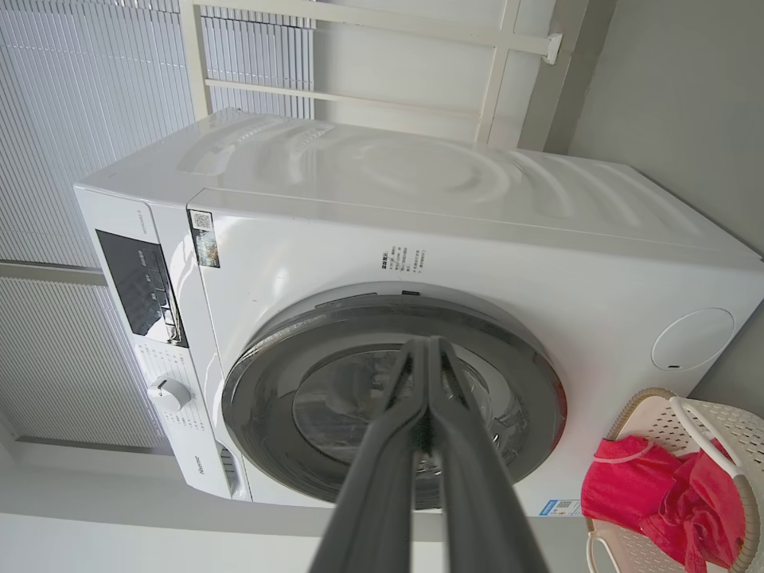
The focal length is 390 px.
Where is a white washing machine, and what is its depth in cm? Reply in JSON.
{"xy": [307, 241], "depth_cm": 41.3}
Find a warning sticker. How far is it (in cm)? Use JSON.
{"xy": [562, 508], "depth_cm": 76.0}
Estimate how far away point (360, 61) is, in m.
1.21
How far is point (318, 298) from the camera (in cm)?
44.9
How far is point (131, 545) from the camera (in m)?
1.68
